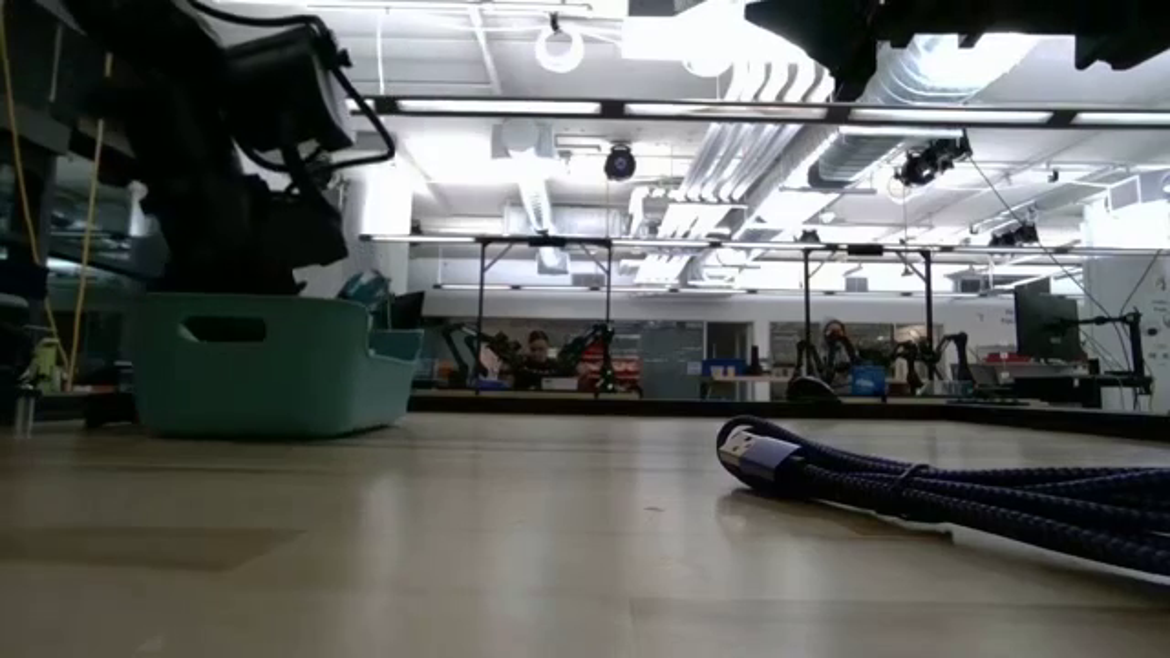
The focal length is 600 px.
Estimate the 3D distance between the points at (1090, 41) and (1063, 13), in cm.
2.6
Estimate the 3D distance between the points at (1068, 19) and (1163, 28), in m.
0.059
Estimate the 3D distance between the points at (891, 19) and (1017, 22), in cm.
7.0
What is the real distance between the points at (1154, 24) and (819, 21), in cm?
19.0
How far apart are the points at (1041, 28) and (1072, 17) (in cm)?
1.5
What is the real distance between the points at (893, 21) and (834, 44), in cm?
3.7
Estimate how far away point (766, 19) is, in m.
0.407
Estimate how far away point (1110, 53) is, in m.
0.386
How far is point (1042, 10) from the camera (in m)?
0.351
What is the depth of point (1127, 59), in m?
0.386
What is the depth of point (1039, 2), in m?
0.348
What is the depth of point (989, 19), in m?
0.361
